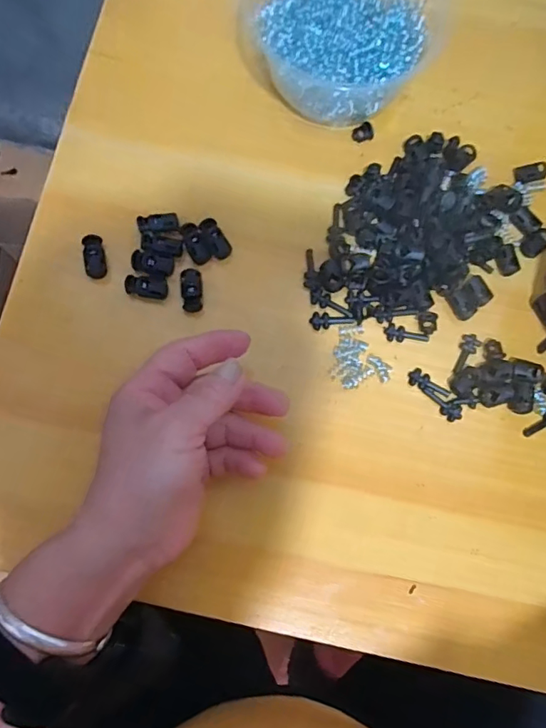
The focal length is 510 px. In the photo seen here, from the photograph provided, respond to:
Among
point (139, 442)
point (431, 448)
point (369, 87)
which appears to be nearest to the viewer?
point (139, 442)

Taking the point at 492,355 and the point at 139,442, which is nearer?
the point at 139,442

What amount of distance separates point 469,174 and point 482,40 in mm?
120

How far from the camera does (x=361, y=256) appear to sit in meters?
0.35

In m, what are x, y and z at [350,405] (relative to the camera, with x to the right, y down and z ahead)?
(0.050, 0.028, 0.330)

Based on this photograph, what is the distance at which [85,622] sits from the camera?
0.22 meters

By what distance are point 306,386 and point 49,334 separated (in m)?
0.17

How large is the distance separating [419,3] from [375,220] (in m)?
0.15

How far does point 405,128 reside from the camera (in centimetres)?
38.9

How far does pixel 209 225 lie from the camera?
35.9cm

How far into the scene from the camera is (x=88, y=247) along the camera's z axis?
1.143ft

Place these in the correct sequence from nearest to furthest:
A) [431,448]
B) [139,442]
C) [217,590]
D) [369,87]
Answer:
1. [139,442]
2. [217,590]
3. [431,448]
4. [369,87]

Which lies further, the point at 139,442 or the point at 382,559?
the point at 382,559

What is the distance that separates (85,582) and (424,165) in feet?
1.10

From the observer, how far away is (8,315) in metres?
0.34

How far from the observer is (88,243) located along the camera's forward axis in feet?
1.15

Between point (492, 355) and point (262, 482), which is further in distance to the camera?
point (492, 355)

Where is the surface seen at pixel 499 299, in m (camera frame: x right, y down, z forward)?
(0.154, -0.042, 0.352)

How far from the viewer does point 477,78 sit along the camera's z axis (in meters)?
0.40

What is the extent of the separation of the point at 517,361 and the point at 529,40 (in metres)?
0.26

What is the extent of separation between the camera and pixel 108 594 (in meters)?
0.22

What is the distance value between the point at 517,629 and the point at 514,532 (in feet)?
0.19

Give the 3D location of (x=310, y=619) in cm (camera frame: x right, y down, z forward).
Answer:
(2.3, 15.5, 29.2)
